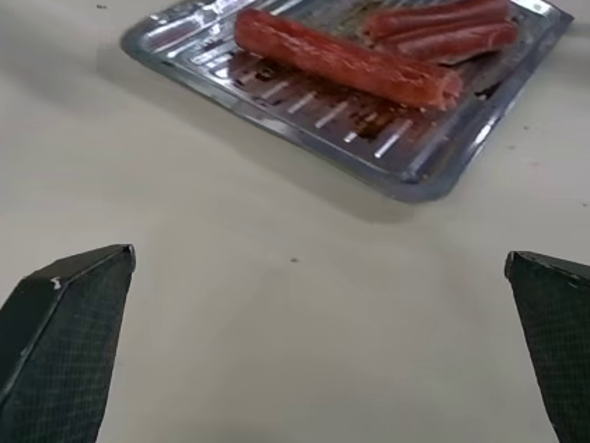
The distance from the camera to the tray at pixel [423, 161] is 22cm.
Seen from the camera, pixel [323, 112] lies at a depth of 23cm.
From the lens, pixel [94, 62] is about 24cm away.
